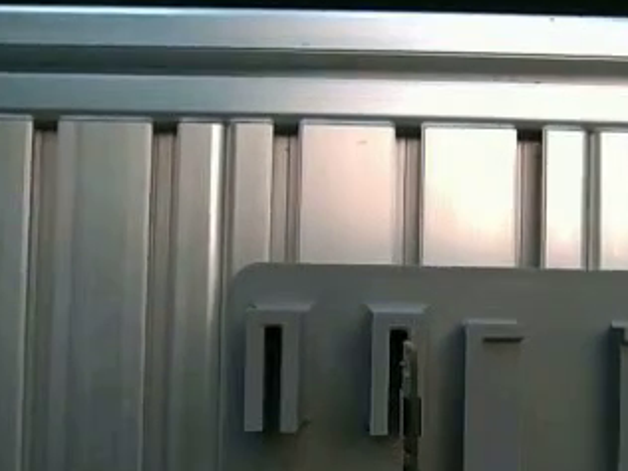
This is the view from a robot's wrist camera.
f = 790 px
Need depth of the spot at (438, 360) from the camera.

Approximately 24.3 cm.

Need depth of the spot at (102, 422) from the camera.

Approximately 25.3 cm.

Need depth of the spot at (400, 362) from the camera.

Approximately 23.3 cm.

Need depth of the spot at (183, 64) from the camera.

Approximately 27.0 cm.

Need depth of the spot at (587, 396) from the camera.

Approximately 24.0 cm.

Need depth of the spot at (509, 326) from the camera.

Approximately 23.3 cm.

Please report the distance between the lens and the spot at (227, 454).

I'd say 24.7 cm.

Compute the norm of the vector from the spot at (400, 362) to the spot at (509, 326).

roughly 3.5 cm

